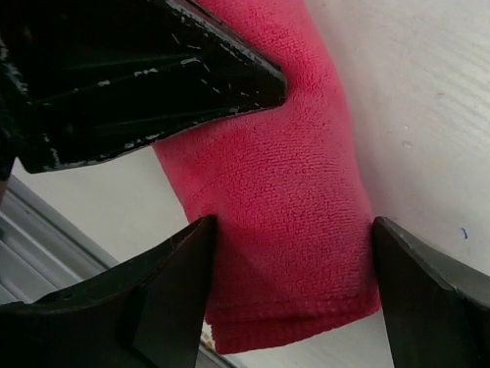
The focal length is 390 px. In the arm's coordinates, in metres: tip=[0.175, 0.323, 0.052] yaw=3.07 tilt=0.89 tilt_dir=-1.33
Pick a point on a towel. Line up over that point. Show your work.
Towel: at (274, 173)
Where the gripper would land: (293, 226)
Offset right in the image ≈ -0.002 m
Offset up in the image ≈ 0.021 m
Image right, in the arm's axes = (cos(yaw), sin(yaw)) = (cos(3.07), sin(3.07)) = (-0.997, 0.072)
Image up, in the arm's axes = (-sin(yaw), cos(yaw)) = (-0.072, -0.997)
Move = offset right × image right + offset up × image up = -0.002 × (-0.997, 0.072) + 0.021 × (-0.072, -0.997) = (0.000, -0.021) m
Target = tip + move = (0.175, 0.323) + (0.000, -0.021) = (0.175, 0.302) m
Distance to move = √(0.000² + (-0.021)²) = 0.021 m
Lined up before moving (within 0.02 m)? 0.021 ≥ 0.02, so no
